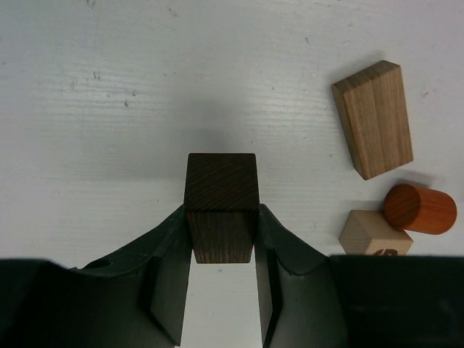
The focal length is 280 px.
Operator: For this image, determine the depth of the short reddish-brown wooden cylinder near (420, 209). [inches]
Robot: 7 inches
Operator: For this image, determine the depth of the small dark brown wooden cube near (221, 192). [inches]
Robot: 5 inches
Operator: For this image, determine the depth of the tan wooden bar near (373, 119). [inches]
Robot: 6 inches
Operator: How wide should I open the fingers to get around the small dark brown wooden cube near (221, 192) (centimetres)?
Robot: 3 centimetres
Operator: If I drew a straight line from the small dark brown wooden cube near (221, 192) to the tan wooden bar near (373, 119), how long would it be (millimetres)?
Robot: 89 millimetres
